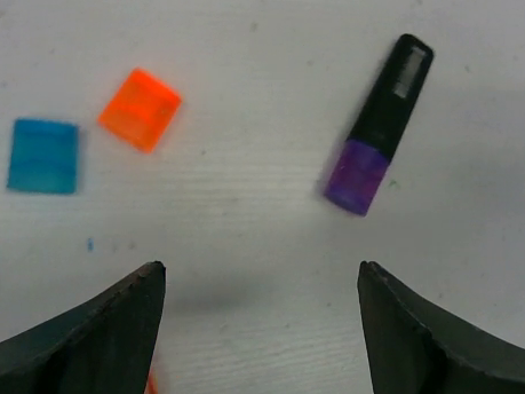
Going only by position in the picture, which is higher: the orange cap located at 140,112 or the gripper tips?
the orange cap located at 140,112

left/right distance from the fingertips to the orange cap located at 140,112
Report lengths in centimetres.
left: 5.9

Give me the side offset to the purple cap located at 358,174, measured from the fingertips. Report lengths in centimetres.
right: 4.2

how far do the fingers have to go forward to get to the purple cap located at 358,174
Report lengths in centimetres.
7.8

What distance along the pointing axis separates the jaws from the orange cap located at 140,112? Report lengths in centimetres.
7.9

